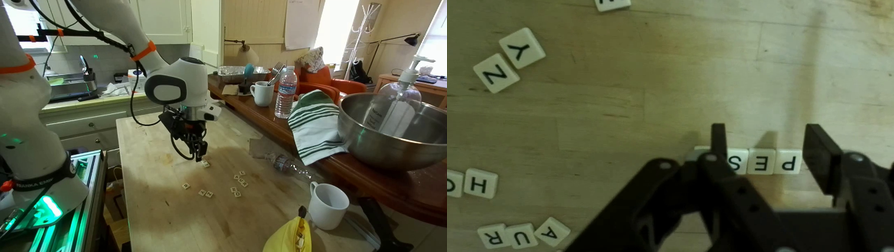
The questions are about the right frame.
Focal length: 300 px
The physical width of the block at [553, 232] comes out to 1.9 cm.
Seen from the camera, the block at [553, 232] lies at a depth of 22.0 cm.
